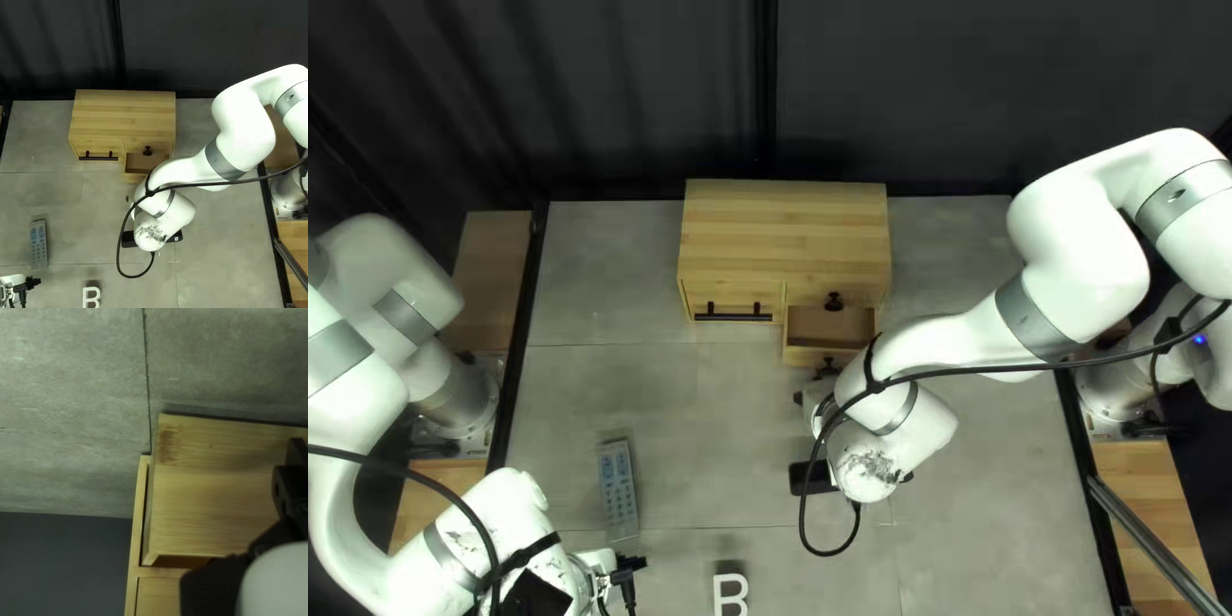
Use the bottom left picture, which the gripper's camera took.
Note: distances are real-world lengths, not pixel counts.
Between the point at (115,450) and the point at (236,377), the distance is 4.9 inches.
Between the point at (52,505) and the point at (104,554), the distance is 4.5 inches.
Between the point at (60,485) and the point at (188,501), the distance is 8.8 inches.
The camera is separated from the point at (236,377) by 6.6 inches.
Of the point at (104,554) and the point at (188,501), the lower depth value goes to the point at (188,501).
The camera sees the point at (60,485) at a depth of 15.0 inches.
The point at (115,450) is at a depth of 10.6 inches.
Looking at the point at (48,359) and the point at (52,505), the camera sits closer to the point at (48,359).
